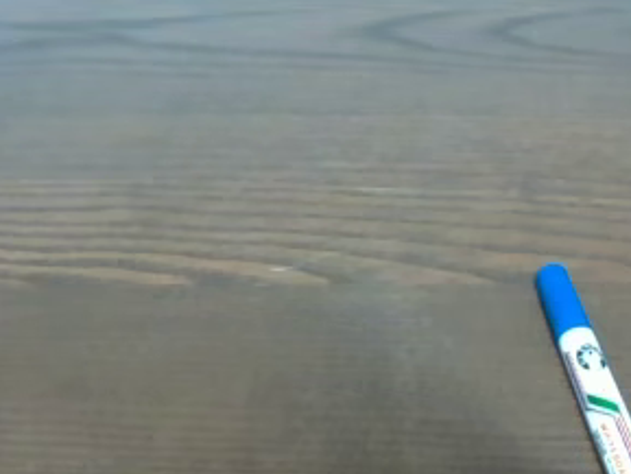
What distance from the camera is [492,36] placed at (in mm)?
489

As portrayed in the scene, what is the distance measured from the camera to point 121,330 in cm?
32.2

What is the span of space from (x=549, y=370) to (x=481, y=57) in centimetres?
25.9

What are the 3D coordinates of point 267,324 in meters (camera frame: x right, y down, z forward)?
(-0.020, 0.038, 0.314)

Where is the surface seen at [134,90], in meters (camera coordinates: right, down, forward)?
(-0.111, -0.091, 0.481)

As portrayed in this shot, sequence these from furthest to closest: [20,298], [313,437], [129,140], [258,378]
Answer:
[129,140], [20,298], [258,378], [313,437]

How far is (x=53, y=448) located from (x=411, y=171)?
0.707ft

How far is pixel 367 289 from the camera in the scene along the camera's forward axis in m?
0.322

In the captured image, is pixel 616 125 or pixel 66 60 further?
pixel 66 60

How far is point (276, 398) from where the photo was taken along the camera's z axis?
0.284 metres

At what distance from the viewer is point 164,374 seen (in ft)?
0.987

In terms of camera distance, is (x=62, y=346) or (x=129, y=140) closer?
(x=62, y=346)

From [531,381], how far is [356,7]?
35.6 centimetres

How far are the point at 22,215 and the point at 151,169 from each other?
0.068 meters

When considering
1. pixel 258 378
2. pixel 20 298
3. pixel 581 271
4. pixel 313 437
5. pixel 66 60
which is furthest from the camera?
pixel 66 60

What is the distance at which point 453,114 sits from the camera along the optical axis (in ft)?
1.383

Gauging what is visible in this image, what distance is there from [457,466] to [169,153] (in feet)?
0.828

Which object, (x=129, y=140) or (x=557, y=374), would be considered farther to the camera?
(x=129, y=140)

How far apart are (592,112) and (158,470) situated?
30.8cm

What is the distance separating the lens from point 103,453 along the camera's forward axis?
10.87 inches

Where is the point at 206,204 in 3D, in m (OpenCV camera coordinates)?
(-0.054, -0.016, 0.383)

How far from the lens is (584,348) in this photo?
0.263m

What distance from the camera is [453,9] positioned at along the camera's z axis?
52.3 centimetres
